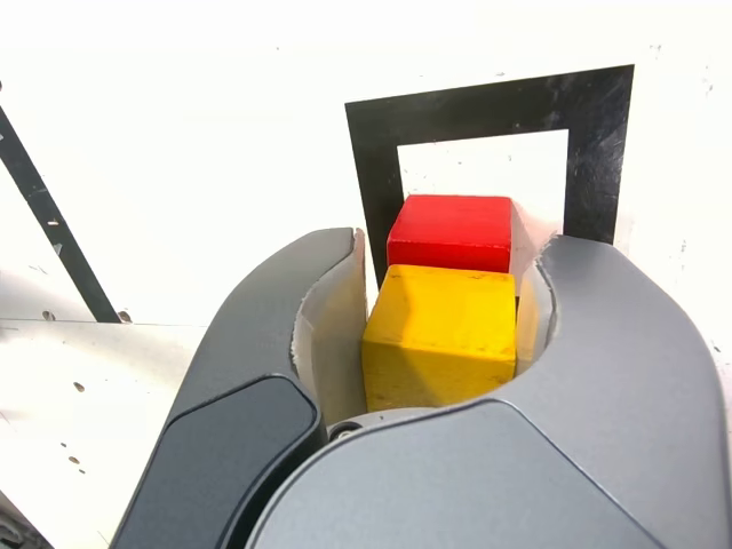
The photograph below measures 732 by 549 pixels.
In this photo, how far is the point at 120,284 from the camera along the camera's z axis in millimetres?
257

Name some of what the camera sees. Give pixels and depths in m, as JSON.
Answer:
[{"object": "red cube", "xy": [452, 232], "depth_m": 0.146}, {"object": "yellow cube", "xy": [440, 334], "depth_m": 0.115}]

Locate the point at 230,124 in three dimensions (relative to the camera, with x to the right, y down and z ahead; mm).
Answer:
(-56, -63, 186)

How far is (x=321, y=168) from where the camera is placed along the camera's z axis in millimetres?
186

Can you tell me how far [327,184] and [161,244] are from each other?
0.334 ft

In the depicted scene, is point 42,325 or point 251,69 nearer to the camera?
point 251,69

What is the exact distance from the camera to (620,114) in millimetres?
148

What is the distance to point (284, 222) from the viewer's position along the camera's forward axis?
205mm

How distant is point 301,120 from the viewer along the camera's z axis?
17.8cm

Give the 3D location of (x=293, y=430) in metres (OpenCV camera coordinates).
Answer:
(-0.010, 0.023, 0.066)

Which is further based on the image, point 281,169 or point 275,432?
point 281,169

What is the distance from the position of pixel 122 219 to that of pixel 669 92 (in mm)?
241

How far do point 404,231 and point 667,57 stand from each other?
0.097 meters

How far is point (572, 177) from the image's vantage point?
0.162 m

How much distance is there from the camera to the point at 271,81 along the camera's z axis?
0.173 metres

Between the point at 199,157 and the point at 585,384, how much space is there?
0.603 feet

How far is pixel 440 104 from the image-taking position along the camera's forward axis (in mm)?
161

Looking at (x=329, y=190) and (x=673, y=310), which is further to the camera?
(x=329, y=190)
